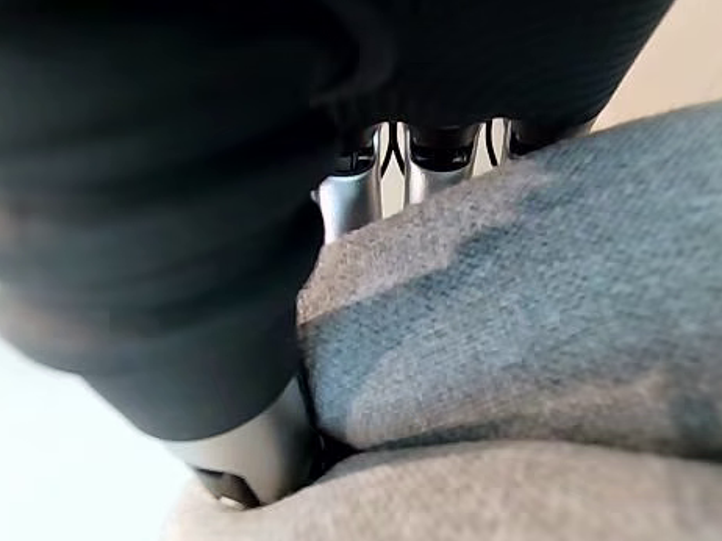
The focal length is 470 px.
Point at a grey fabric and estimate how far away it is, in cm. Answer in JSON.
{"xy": [679, 283], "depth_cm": 6.8}
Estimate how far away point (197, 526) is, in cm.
8.3
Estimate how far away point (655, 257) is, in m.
0.069
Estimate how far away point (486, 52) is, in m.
0.064
